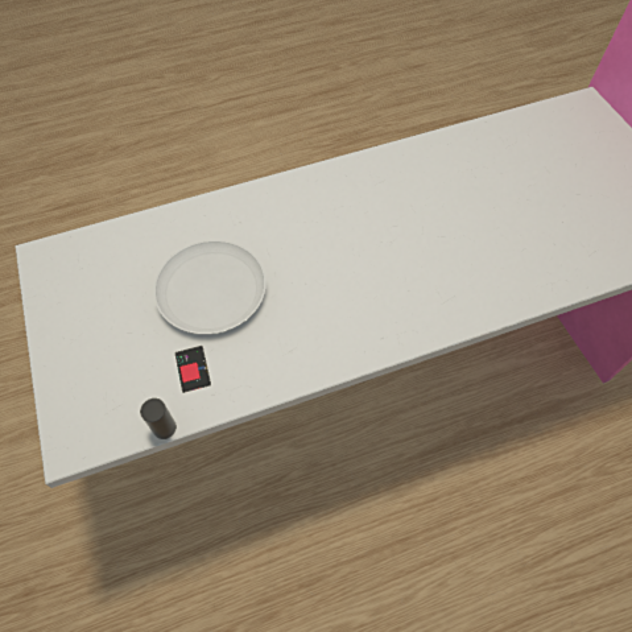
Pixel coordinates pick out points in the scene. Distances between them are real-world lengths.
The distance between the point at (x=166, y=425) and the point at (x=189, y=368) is 0.14 m.
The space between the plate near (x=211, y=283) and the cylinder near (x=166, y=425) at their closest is 0.16 m.
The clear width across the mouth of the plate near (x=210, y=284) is 0.21 m.
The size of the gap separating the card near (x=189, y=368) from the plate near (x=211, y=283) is 0.02 m.
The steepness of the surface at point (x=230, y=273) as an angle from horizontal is 0 degrees.
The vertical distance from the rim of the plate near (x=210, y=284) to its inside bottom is 0.02 m.
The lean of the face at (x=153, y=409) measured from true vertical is 90 degrees.
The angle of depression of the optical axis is 60 degrees.
